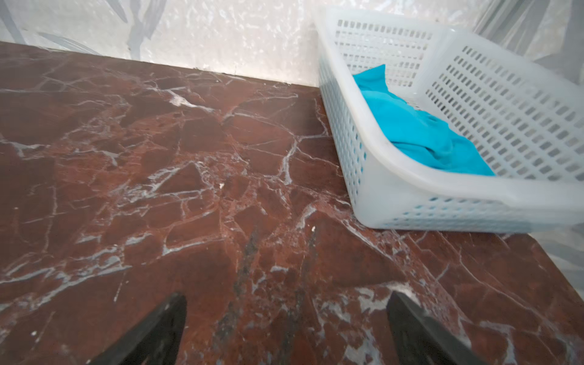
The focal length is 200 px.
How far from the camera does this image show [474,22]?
13.47 inches

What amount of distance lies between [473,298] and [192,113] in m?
0.357

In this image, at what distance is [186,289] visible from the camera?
15.2 cm

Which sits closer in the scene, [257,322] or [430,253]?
[257,322]

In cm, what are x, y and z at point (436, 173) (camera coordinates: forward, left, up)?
(10.2, -7.5, 0.5)

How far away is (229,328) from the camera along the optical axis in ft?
0.461

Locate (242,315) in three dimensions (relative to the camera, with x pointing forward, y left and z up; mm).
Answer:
(146, 30, -88)

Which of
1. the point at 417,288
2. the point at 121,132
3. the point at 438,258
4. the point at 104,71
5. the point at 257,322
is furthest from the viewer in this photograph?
the point at 104,71

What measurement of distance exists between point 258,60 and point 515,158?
404 millimetres

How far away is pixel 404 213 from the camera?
0.156 m

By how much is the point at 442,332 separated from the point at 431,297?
0.429 feet

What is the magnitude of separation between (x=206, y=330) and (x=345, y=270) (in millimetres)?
113

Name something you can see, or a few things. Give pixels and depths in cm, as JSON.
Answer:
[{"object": "white plastic basket", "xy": [394, 189], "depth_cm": 13.1}]

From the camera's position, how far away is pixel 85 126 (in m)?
0.243

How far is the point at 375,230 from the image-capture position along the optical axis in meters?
0.203

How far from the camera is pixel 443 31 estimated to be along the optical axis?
0.340m

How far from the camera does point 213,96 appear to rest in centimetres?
31.6
